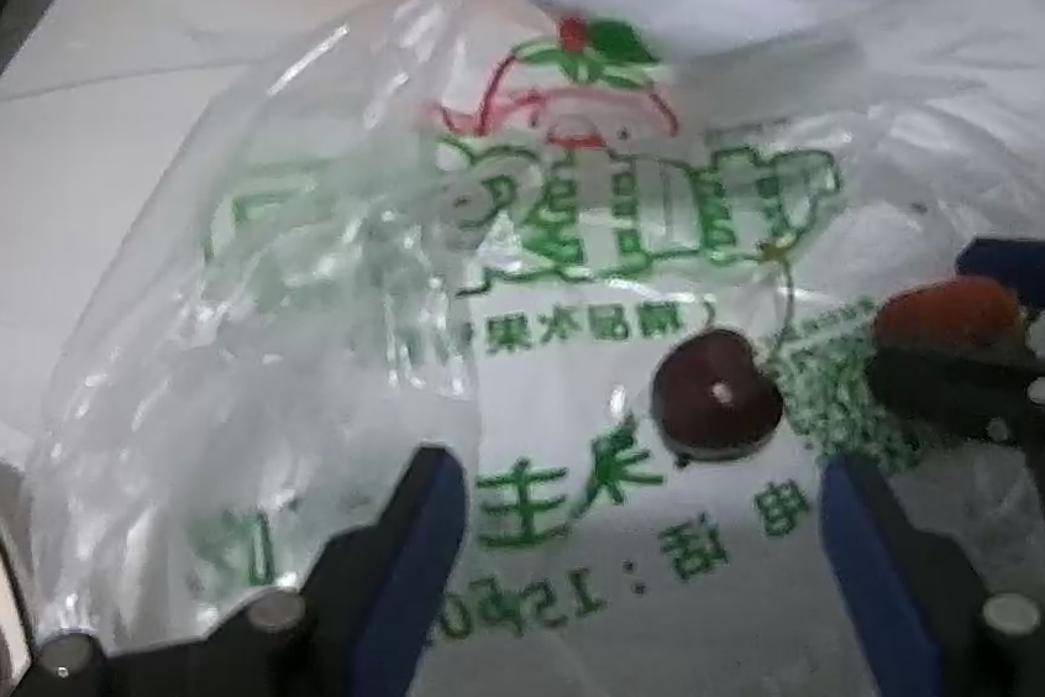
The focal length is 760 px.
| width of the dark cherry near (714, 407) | 26 mm. |
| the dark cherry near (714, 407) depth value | 157 mm. |
